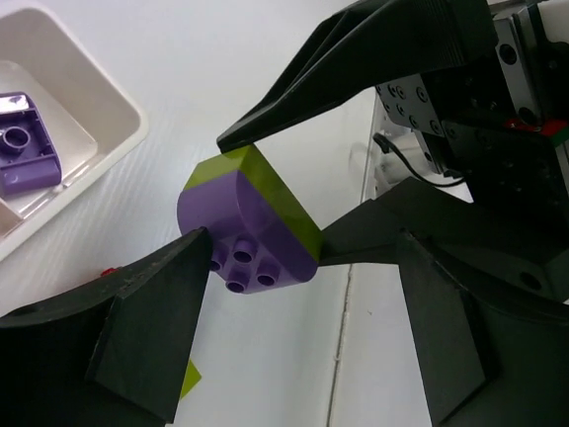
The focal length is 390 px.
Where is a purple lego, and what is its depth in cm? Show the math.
Pixel: (30, 160)
Opposite edges: (31, 100), (31, 190)
Size in the image = 190 - 100 = 90 px
Actual size: about 5.5 cm
Distance = focal length * actual size / size in the image = 390 * 5.5 / 90 = 23.8 cm
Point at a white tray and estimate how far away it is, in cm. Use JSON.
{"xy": [95, 125], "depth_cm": 26.9}
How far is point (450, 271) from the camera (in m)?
0.099
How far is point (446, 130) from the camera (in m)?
0.150
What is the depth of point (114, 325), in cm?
8.1
